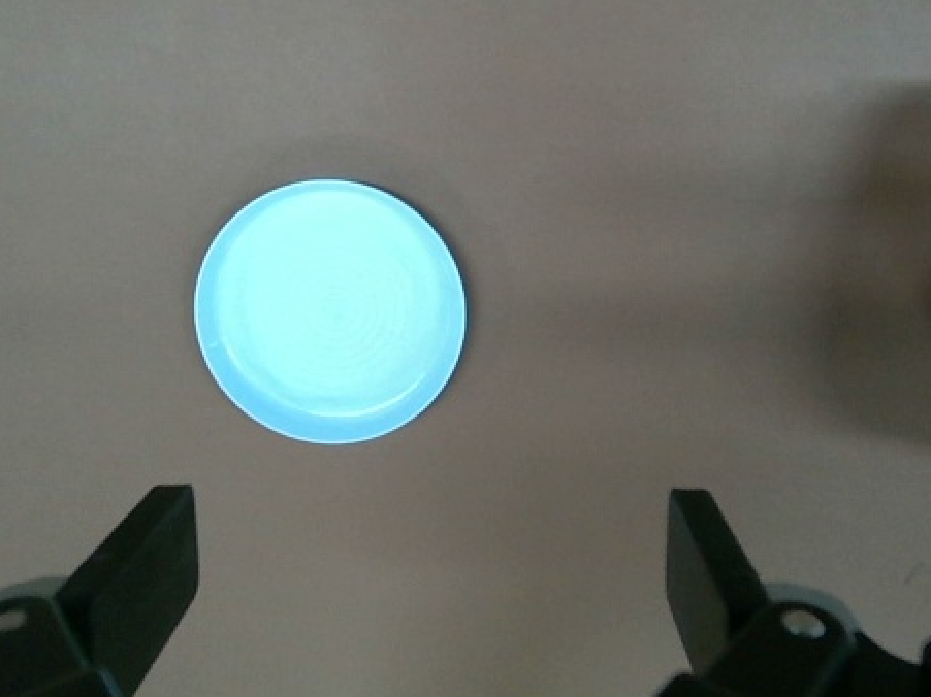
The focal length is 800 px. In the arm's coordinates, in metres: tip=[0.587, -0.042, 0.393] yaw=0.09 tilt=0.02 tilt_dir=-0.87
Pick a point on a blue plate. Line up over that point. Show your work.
Blue plate: at (331, 295)
Going straight down, the gripper lands at: (460, 261)
Error right in the image ≈ -0.091 m
Error up in the image ≈ -0.022 m
Image right, in the arm's axes = (cos(yaw), sin(yaw)) = (cos(0.09), sin(0.09)) = (0.996, 0.090)
Image up, in the arm's axes = (-sin(yaw), cos(yaw)) = (-0.090, 0.996)
Move = error right × image right + error up × image up = -0.091 × (0.996, 0.090) + (-0.022) × (-0.090, 0.996) = (-0.089, -0.030) m
Goal = tip + move = (0.587, -0.042) + (-0.089, -0.030) = (0.498, -0.072) m
Distance to move = √((-0.089)² + (-0.030)²) = 0.094 m
Lined up before the move (within 0.02 m)? 0.094 ≥ 0.02, so no
